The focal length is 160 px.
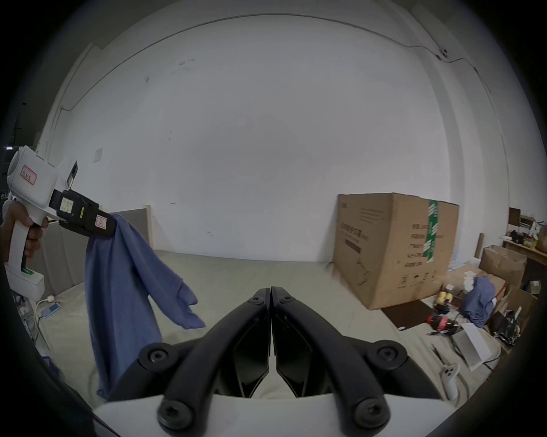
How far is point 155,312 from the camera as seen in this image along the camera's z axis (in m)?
0.452

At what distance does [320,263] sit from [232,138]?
3.587 feet

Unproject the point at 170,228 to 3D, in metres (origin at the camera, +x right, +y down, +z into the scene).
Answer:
(-0.838, 0.075, 1.147)

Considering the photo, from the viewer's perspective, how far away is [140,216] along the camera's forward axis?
999 millimetres

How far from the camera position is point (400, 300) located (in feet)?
1.747

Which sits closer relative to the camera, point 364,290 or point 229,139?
point 364,290

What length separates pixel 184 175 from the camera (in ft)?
3.581

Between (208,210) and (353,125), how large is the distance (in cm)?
126.9

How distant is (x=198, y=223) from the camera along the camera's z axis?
1.136 meters

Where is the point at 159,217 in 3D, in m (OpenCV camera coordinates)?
(-0.945, -0.015, 1.137)

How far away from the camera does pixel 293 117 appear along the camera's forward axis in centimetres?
101.9

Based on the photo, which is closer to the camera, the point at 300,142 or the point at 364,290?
the point at 364,290

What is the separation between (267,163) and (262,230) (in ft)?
1.531

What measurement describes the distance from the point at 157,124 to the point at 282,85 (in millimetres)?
1111

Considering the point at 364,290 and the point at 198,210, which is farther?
the point at 198,210

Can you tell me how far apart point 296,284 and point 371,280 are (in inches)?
15.11

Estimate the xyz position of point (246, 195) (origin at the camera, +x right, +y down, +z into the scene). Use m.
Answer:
(-0.189, -0.165, 1.102)

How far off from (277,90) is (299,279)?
1331 millimetres

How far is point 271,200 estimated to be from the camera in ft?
3.621

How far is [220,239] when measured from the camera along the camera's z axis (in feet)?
3.762

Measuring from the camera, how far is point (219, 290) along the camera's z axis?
700mm
